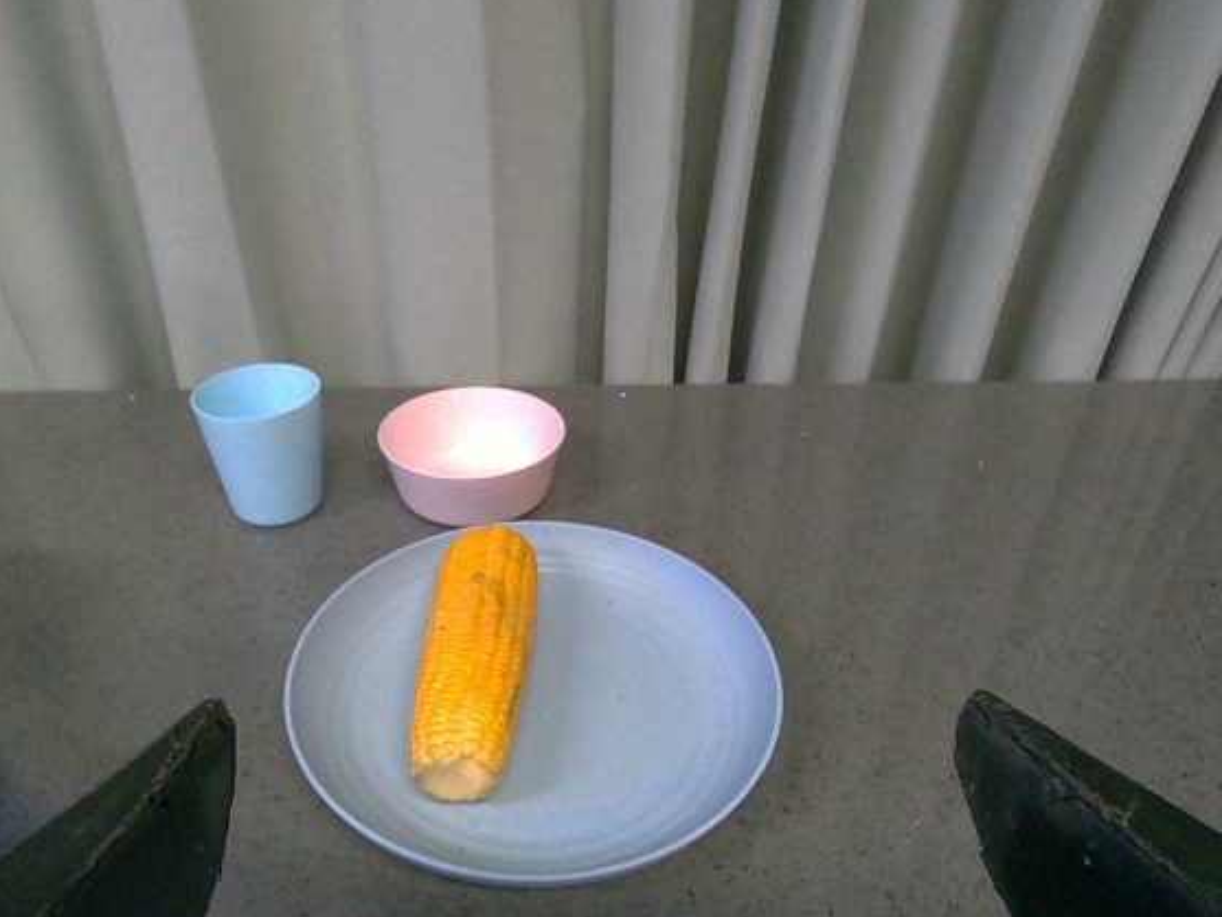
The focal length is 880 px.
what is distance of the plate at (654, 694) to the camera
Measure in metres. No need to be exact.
0.42 m

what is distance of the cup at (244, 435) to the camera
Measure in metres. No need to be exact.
0.50 m

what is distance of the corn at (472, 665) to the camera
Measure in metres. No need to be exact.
0.38 m

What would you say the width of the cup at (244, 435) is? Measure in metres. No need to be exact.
0.07 m

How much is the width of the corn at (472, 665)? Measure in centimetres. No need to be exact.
5 cm

